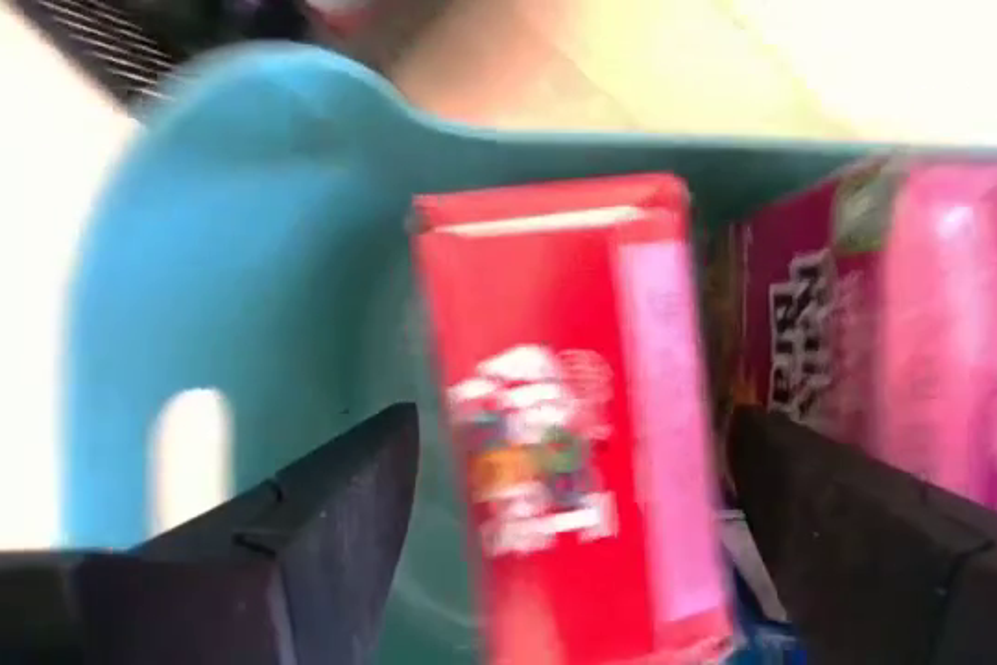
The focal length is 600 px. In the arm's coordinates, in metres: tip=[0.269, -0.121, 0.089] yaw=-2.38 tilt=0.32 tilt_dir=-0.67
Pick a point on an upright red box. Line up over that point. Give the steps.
Upright red box: at (564, 370)
Spot straight below the gripper: (581, 430)
Offset right in the image ~ -0.004 m
Offset up in the image ~ 0.013 m
Image right, in the arm's axes = (cos(yaw), sin(yaw)) = (cos(-2.38), sin(-2.38)) = (-0.724, -0.690)
Image up, in the arm's axes = (-sin(yaw), cos(yaw)) = (0.690, -0.724)
Move = offset right * image right + offset up * image up = -0.004 * (-0.724, -0.690) + 0.013 * (0.690, -0.724) = (0.012, -0.007) m
Target = tip + move = (0.269, -0.121) + (0.012, -0.007) = (0.281, -0.128) m
Distance to move = sqrt(0.012**2 + (-0.007)**2) = 0.014 m
Lined up to begin with (within 0.02 m)? 0.014 < 0.02, so yes
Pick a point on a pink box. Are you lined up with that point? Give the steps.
Pink box: at (988, 314)
Spot straight below the gripper: (581, 430)
Offset right in the image ~ 0.056 m
Offset up in the image ~ 0.021 m
Image right, in the arm's axes = (cos(yaw), sin(yaw)) = (cos(-2.38), sin(-2.38)) = (-0.724, -0.690)
Image up, in the arm's axes = (-sin(yaw), cos(yaw)) = (0.690, -0.724)
Move = offset right * image right + offset up * image up = 0.056 * (-0.724, -0.690) + 0.021 * (0.690, -0.724) = (-0.026, -0.054) m
Target = tip + move = (0.269, -0.121) + (-0.026, -0.054) = (0.243, -0.175) m
Distance to move = sqrt((-0.026)**2 + (-0.054)**2) = 0.060 m
Lined up (within 0.02 m)? 0.060 >= 0.02, so no
